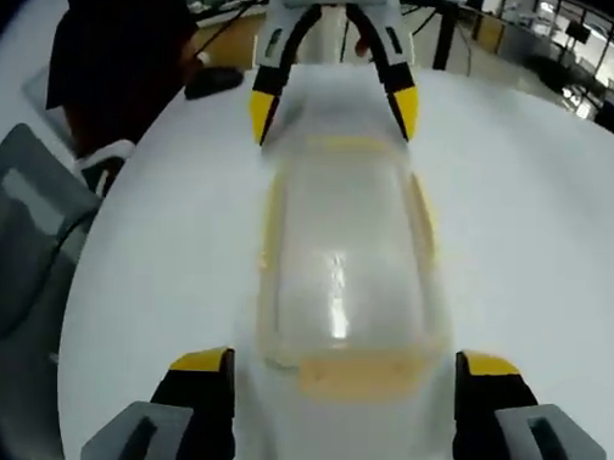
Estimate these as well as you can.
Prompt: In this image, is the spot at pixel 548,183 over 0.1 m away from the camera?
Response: Yes.

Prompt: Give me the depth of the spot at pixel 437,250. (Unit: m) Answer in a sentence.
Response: The distance between the camera and the spot at pixel 437,250 comes out to 0.160 m.

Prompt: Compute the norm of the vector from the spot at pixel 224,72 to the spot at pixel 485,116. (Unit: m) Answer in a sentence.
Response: The segment joining the spot at pixel 224,72 and the spot at pixel 485,116 has a length of 0.377 m.

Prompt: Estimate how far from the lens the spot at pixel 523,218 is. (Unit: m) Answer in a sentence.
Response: Relative to the camera, the spot at pixel 523,218 sits at a depth of 0.166 m.

